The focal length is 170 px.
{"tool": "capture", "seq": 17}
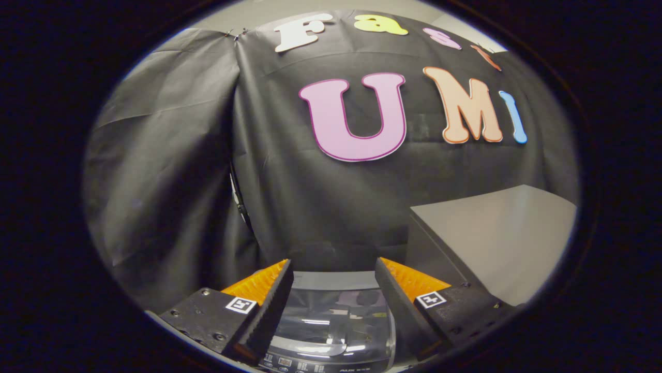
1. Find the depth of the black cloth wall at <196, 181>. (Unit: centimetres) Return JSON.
{"value_cm": 32.9}
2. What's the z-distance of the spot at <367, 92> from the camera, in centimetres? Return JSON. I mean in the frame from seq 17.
{"value_cm": 38.2}
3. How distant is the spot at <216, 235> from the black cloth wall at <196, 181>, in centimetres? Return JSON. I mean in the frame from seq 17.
{"value_cm": 18.6}
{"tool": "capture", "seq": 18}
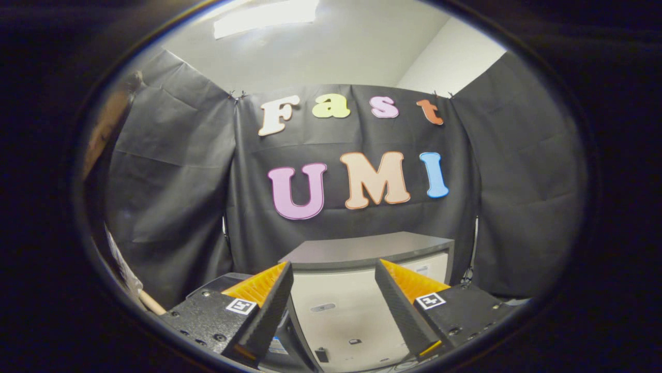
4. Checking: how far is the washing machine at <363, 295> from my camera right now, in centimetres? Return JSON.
{"value_cm": 26.6}
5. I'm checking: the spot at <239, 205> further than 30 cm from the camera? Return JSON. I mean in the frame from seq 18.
{"value": true}
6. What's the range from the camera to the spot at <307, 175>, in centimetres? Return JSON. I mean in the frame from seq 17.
{"value_cm": 49.4}
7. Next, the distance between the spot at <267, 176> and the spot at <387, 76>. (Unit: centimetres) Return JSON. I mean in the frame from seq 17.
{"value_cm": 49.0}
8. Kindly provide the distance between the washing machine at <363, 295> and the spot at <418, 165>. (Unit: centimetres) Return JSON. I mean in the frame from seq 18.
{"value_cm": 76.5}
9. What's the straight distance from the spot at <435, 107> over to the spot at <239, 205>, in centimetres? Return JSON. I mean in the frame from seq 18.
{"value_cm": 142.7}
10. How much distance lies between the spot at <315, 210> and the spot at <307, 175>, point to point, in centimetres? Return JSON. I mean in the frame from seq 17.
{"value_cm": 12.4}
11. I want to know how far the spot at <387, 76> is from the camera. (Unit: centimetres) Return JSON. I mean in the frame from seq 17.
{"value_cm": 34.7}
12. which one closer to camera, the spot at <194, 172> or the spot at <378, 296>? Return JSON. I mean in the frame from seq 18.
{"value": "spot at <378, 296>"}
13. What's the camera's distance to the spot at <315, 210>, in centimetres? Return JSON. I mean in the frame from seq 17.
{"value_cm": 51.7}
